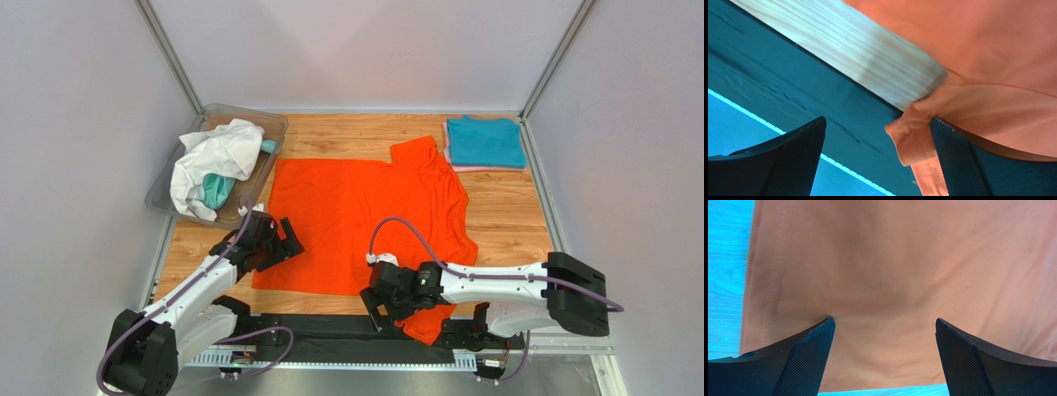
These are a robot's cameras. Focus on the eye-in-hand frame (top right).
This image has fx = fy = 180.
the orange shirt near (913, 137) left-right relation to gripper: Right.
